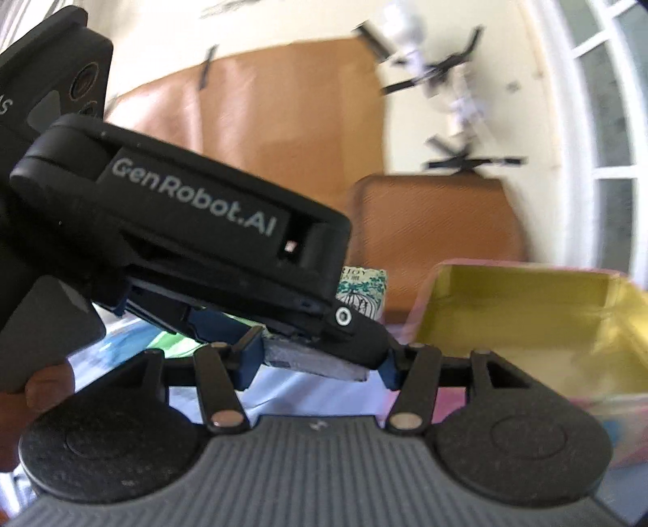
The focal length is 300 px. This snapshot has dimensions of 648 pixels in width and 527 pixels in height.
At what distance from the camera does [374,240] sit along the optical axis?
556mm

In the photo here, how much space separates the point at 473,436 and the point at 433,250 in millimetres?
521

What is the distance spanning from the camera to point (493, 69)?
481 millimetres

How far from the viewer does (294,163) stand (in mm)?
596

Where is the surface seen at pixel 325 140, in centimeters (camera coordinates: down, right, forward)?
(-24.1, 2.0, 57.5)

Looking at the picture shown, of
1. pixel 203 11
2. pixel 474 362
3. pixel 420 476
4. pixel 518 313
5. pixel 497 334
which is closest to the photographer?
pixel 420 476

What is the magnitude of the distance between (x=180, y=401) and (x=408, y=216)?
47.4cm

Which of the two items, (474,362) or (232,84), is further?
(232,84)

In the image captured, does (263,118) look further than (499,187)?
Yes

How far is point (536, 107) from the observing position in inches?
18.78

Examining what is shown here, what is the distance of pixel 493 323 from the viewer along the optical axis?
0.344 m

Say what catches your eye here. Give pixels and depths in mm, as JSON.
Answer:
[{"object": "tissue pack", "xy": [363, 290], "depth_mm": 155}, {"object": "tin box", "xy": [527, 320], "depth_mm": 331}]

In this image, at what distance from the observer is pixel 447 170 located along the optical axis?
21.39 inches

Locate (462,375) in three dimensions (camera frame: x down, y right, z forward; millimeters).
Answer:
(36, 46, 83)

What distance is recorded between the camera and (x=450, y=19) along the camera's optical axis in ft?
1.546

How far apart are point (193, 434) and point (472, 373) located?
73mm

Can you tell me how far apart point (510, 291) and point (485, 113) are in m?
0.342

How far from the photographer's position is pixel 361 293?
153mm
